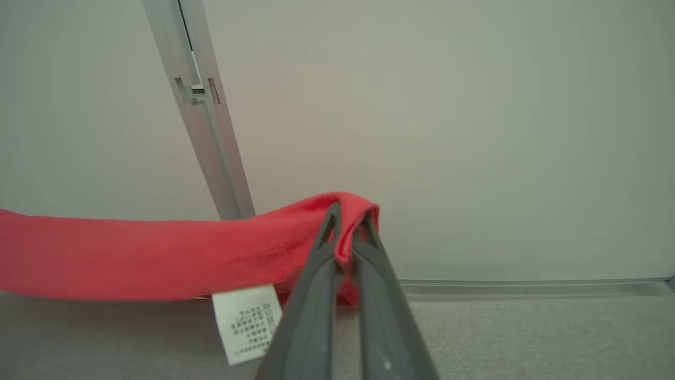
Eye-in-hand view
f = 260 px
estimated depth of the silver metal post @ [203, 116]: 39.1 cm
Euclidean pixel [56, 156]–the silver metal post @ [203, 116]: 30.4 cm
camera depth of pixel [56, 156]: 44.0 cm
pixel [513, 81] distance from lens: 34.5 cm
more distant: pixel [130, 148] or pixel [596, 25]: pixel [130, 148]
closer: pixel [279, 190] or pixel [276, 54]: pixel [276, 54]
